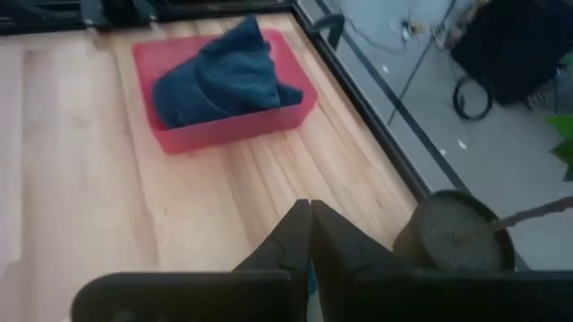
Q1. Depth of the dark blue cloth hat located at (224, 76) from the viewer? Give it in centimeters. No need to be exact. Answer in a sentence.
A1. I'd estimate 43 centimeters.

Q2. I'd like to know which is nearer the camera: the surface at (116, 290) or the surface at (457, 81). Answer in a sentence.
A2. It looks like the surface at (116, 290) is nearer.

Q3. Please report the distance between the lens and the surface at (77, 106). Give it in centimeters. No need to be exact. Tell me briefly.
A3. 45 centimeters.

